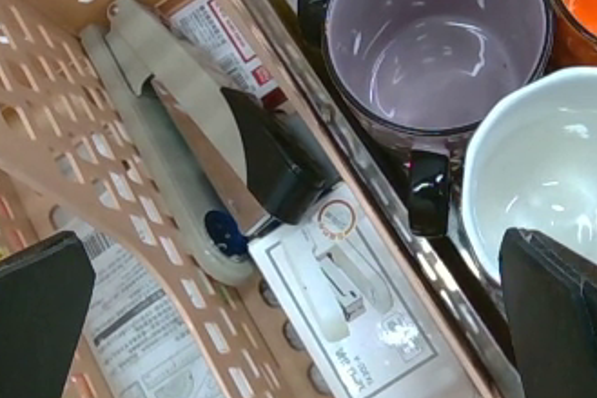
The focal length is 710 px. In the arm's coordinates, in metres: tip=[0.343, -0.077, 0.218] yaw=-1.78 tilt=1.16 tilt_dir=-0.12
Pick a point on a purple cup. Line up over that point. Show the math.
Purple cup: at (440, 26)
Going straight down, the gripper lands at: (384, 304)
Offset right in the picture ~ 0.030 m
Offset up in the picture ~ 0.135 m
Picture right, in the arm's axes = (cos(yaw), sin(yaw)) = (cos(-1.78), sin(-1.78)) = (-0.208, -0.978)
Picture up, in the arm's axes = (-sin(yaw), cos(yaw)) = (0.978, -0.208)
Move = offset right * picture right + offset up * picture up = 0.030 * (-0.208, -0.978) + 0.135 * (0.978, -0.208) = (0.126, -0.057) m
New position = tip + move = (0.343, -0.077) + (0.126, -0.057) = (0.469, -0.134) m
Length of the move = sqrt(0.126**2 + (-0.057)**2) = 0.138 m
Lined up before the move (within 0.02 m)? 0.138 >= 0.02, so no
